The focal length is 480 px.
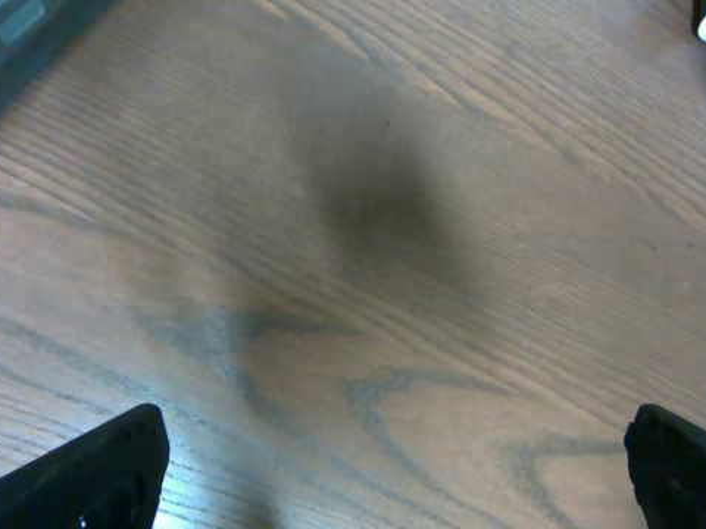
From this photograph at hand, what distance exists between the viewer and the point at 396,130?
32.3 cm

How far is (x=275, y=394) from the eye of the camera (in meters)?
0.268

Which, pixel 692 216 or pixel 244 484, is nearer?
pixel 244 484

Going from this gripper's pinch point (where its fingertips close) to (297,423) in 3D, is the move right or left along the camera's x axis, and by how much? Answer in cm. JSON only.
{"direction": "left", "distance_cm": 3.7}

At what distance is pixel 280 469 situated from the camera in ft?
0.852

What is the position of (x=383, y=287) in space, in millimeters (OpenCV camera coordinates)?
(19, 14, 295)

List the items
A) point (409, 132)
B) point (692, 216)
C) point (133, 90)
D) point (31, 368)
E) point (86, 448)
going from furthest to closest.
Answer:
point (692, 216) > point (409, 132) > point (133, 90) > point (31, 368) > point (86, 448)

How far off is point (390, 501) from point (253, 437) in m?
0.085

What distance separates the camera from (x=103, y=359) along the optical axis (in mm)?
256

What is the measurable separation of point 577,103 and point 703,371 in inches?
8.84

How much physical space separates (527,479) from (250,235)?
0.224m

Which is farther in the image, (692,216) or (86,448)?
(692,216)

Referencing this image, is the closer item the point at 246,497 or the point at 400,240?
the point at 246,497

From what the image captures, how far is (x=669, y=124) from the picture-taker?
0.379m

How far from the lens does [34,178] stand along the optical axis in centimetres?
27.0

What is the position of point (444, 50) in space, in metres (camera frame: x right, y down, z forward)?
(0.068, -0.158, 0.347)

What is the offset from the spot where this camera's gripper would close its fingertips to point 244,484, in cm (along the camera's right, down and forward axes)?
(-6.3, 8.1, 16.0)

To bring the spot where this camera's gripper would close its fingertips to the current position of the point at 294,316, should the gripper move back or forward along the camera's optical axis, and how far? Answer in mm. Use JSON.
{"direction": "forward", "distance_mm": 185}

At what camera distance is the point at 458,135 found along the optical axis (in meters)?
0.332

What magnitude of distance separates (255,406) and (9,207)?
16.6cm

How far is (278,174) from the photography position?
299 millimetres

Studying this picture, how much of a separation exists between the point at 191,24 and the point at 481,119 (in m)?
0.203

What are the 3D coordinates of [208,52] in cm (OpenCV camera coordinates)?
(-9.1, -13.4, 30.9)

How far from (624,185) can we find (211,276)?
1.009 feet

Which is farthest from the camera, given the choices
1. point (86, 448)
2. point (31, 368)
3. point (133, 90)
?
point (133, 90)

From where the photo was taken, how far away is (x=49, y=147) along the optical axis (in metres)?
0.275

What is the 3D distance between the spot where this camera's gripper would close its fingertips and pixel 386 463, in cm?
19.4
